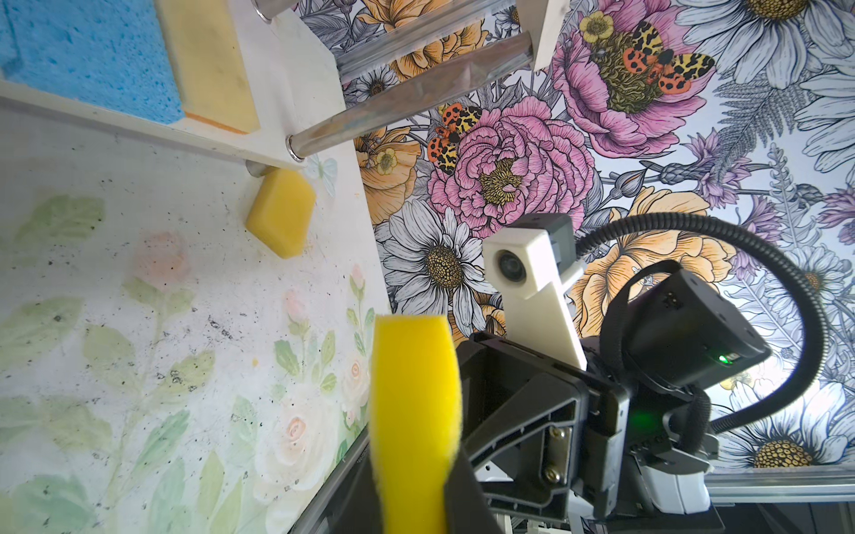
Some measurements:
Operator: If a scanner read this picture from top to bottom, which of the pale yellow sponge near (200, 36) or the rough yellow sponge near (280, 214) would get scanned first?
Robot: the pale yellow sponge
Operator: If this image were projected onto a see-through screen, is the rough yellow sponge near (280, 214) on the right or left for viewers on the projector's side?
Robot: left
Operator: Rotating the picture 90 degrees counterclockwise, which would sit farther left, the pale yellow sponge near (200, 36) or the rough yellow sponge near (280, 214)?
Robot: the pale yellow sponge
